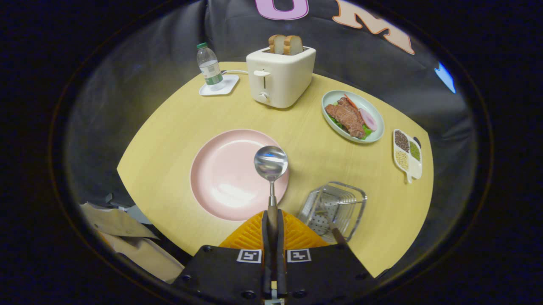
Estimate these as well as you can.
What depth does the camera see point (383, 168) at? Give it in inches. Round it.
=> 11in
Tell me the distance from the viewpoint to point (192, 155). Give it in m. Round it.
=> 0.32m
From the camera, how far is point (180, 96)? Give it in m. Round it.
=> 0.43m
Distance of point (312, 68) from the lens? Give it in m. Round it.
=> 0.34m
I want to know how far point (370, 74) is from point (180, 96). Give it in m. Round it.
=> 0.82m
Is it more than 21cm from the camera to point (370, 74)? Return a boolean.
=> true
